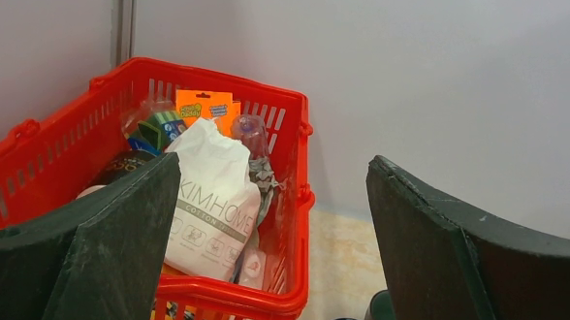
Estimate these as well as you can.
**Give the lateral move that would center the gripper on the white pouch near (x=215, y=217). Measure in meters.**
left: 0.059 m

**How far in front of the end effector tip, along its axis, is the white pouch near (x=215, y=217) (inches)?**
3.8 in

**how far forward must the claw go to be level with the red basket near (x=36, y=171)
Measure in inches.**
5.5 in

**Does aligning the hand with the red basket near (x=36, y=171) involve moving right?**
no

